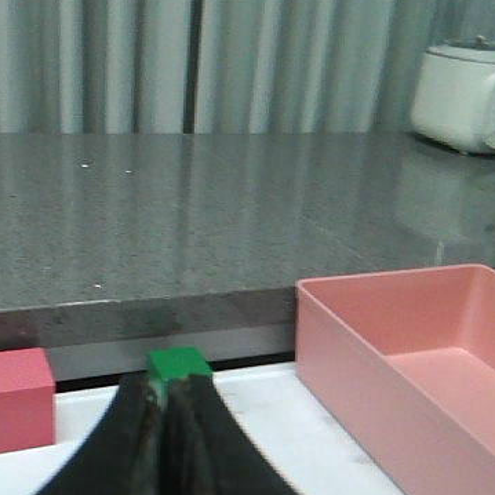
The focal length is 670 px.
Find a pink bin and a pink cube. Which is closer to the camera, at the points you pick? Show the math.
Pink bin: at (470, 386), depth: about 69.8 cm
Pink cube: at (14, 384), depth: about 54.9 cm
Comparison: 54.9 < 69.8
Closer to the camera: pink cube
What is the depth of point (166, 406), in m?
0.12
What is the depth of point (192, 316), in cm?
65.5
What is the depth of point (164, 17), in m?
1.18
